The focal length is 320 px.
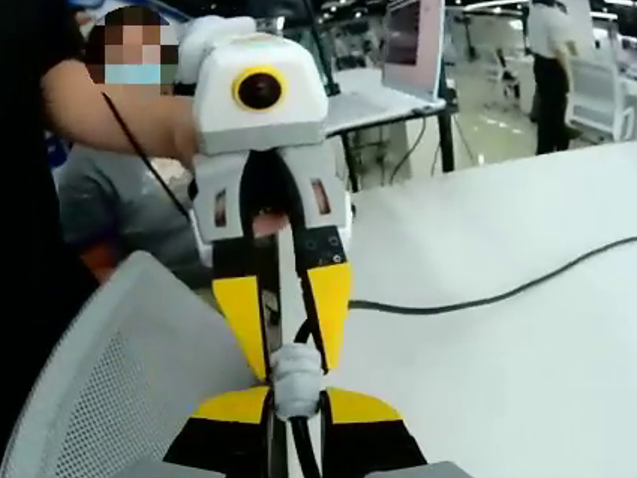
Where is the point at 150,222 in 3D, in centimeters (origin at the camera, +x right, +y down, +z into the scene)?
(-34.5, -3.4, 58.9)

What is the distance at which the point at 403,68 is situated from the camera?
2.039 ft

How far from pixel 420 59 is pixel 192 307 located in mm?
592

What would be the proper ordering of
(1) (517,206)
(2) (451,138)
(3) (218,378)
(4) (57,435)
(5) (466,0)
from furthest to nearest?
(5) (466,0), (2) (451,138), (1) (517,206), (3) (218,378), (4) (57,435)

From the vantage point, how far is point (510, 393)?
0.750 ft

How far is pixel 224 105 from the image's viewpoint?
139 mm

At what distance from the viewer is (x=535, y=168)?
0.571m

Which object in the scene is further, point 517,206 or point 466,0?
point 466,0

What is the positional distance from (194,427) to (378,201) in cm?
53.1

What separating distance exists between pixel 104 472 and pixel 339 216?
23.4cm

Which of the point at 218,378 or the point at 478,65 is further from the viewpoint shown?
the point at 478,65

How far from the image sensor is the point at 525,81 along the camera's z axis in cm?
297.9

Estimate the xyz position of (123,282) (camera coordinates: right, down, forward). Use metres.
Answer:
(-0.169, 0.039, 0.237)

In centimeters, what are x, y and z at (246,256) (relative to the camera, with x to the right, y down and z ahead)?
(-3.4, 0.9, 14.9)

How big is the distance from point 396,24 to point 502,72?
13.189ft

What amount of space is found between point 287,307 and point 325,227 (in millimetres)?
236

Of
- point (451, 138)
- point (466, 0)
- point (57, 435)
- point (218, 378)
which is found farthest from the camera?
point (466, 0)

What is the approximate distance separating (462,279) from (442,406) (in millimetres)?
174

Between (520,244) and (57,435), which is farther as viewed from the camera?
(520,244)

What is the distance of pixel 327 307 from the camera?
153 millimetres

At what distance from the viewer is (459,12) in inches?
159.36

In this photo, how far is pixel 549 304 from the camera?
295mm

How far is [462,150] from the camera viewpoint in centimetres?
264.1
